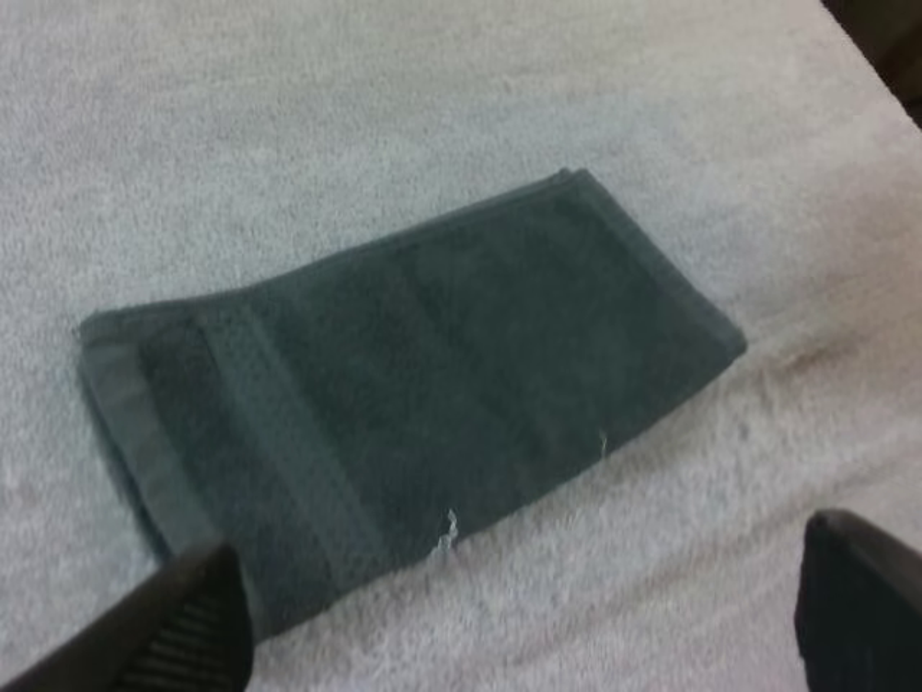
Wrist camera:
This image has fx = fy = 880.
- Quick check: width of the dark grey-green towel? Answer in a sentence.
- The dark grey-green towel is approximately 13.3 cm in width.
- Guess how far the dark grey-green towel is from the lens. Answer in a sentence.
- From the viewpoint of this photo, the dark grey-green towel is 34.5 cm away.
